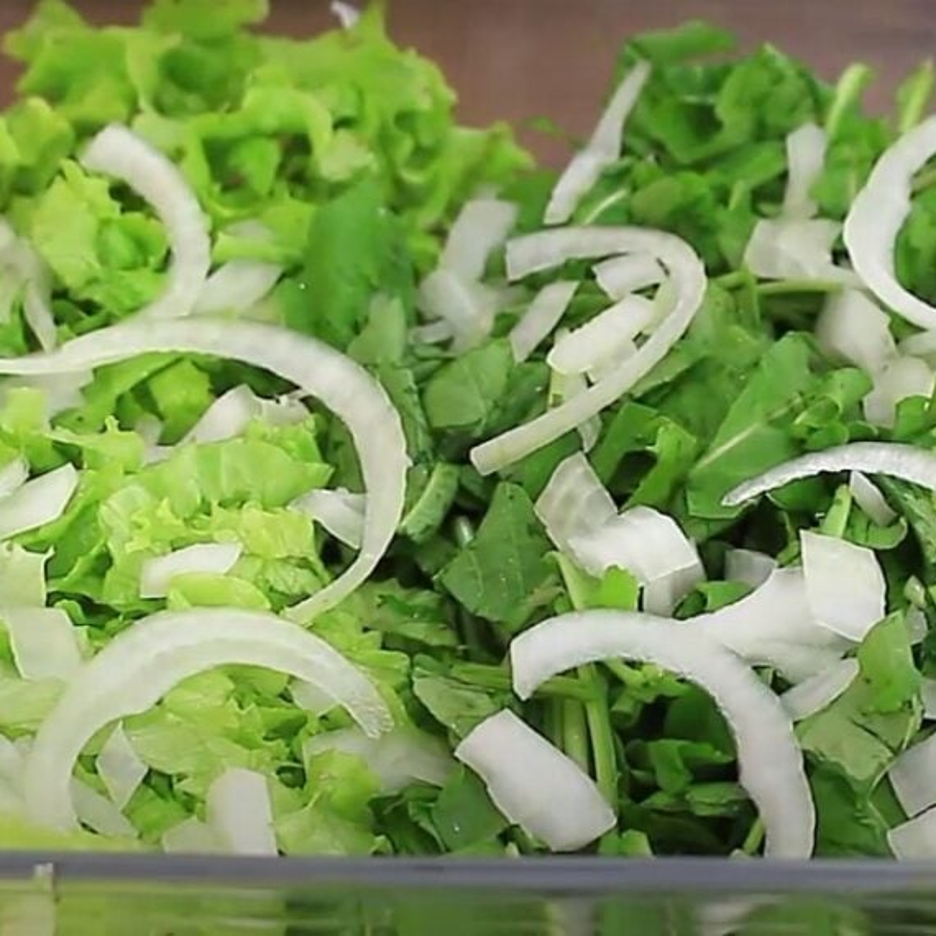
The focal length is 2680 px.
Find the distance between the white onion ring at 171,665 and the camera. (in centimetres)
32.4
Find the distance between the spot at pixel 171,616 and the white onion ring at 171,665. (in centimetres)
0.7
does the sliced onion at 283,363 sit further than 15 cm away from the lens
Return a boolean.
true
Is the spot at pixel 255,473 further back in the scene than the spot at pixel 472,197? Return a boolean.
false
Which is farther away in this picture, the spot at pixel 171,616 or the spot at pixel 245,243?
spot at pixel 245,243
